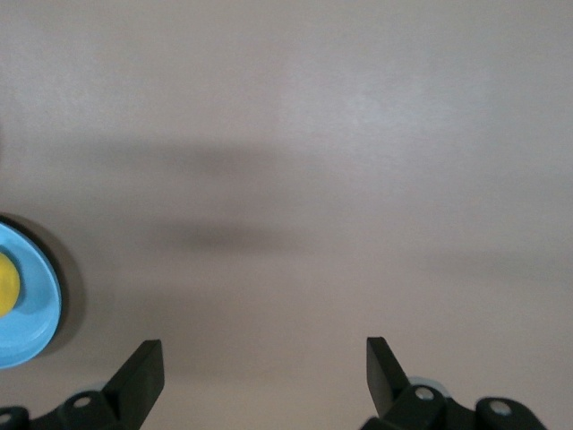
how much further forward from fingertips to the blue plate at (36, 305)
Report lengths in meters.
0.255

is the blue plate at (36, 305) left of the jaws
yes

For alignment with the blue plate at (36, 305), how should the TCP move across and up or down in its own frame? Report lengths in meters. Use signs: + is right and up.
(-0.299, -0.081)

